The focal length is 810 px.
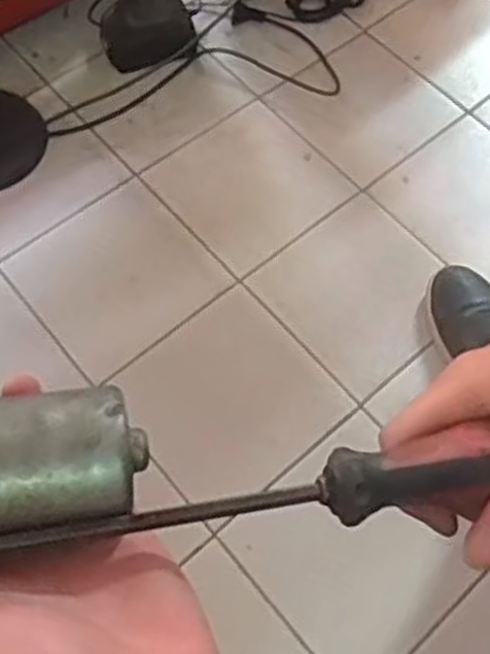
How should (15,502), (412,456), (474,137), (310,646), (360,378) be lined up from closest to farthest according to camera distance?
(15,502)
(412,456)
(310,646)
(360,378)
(474,137)

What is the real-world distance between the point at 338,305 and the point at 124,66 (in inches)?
16.90

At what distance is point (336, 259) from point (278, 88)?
261 millimetres

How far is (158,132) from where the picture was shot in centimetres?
101.8

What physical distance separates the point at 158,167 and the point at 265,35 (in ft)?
0.810

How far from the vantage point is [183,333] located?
35.45 inches

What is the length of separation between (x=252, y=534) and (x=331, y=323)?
24.0cm

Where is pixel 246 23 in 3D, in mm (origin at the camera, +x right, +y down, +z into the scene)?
(2, -414, 1074)

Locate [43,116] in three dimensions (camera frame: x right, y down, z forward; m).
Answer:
(-0.253, -0.267, 1.025)

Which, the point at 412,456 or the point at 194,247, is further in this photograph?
the point at 194,247

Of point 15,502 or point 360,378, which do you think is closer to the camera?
point 15,502

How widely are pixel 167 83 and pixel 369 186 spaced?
0.985ft

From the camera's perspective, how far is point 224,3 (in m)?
1.102

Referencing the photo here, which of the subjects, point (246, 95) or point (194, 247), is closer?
point (194, 247)

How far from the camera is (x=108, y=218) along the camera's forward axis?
0.952 m

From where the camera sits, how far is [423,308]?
89.0 cm

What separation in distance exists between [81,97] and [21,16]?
16.1 centimetres

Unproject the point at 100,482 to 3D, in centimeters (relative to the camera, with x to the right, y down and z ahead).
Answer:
(-4.9, 5.2, 29.0)

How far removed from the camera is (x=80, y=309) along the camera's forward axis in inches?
35.74

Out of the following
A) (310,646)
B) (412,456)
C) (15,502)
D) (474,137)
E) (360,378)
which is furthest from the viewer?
(474,137)

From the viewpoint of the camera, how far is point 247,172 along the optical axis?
0.987m

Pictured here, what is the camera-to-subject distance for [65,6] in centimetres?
109.4

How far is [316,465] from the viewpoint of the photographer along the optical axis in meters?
0.836
